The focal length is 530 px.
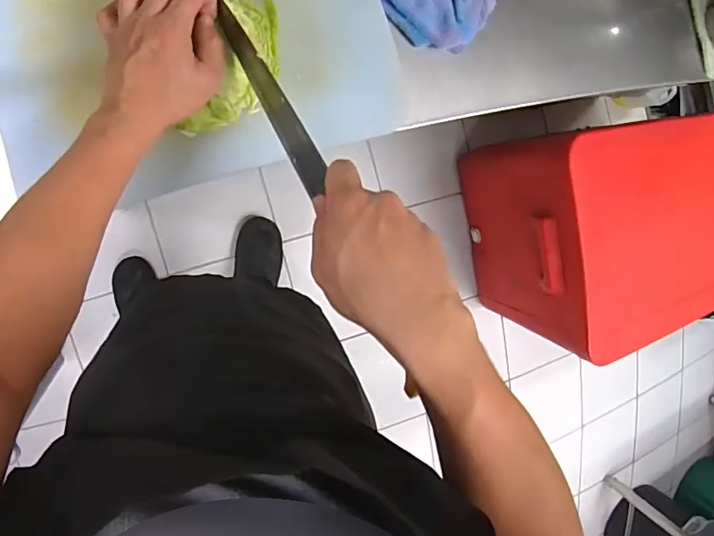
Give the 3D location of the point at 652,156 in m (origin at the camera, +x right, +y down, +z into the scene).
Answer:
(0.685, -0.252, 1.057)

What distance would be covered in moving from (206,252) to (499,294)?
0.78 meters

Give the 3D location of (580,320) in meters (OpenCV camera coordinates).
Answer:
(0.486, 0.101, 1.067)

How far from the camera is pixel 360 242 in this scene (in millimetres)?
321

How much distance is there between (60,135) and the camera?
1.391 ft

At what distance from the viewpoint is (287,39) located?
1.516 feet

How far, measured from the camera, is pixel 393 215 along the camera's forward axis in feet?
1.10

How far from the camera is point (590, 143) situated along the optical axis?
989 mm

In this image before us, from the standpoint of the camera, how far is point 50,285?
0.29m

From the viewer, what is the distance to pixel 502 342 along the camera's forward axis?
1.64m

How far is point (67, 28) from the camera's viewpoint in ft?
1.33

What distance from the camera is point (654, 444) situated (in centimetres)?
194.8

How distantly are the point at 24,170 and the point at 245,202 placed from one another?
868mm

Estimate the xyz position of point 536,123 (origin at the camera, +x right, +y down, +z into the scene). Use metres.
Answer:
(0.566, -0.436, 1.533)
